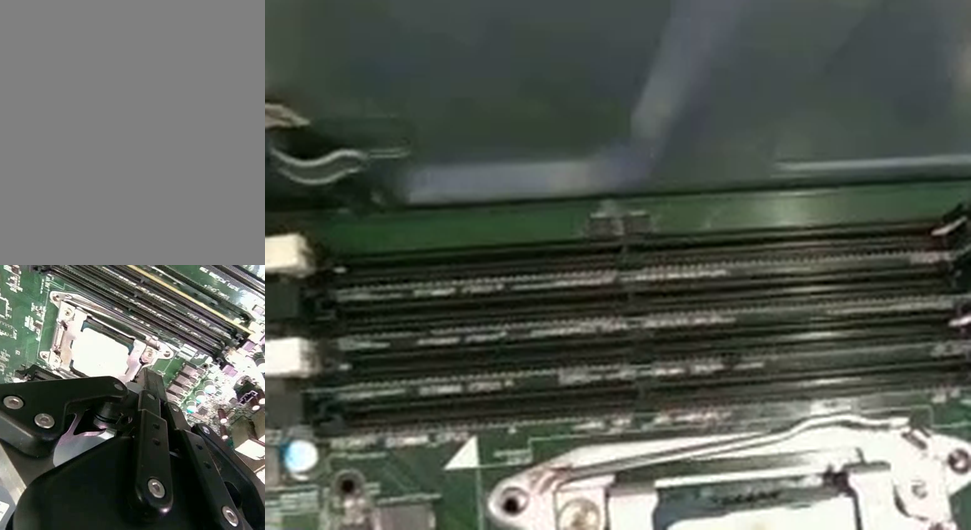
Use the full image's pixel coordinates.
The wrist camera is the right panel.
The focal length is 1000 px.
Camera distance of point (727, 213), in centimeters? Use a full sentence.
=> Looking through the camera, point (727, 213) is about 22.0 cm away.
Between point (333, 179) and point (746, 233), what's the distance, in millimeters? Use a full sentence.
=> The 3D distance between point (333, 179) and point (746, 233) comes to 87 mm.
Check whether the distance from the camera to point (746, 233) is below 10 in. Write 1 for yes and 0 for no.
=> 1
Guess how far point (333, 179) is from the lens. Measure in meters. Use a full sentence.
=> The depth of point (333, 179) is 0.192 m.
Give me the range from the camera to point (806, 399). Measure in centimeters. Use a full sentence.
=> From the viewpoint of this photo, point (806, 399) is 21.0 cm away.
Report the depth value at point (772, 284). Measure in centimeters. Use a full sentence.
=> Point (772, 284) sits 21.5 cm from the camera.
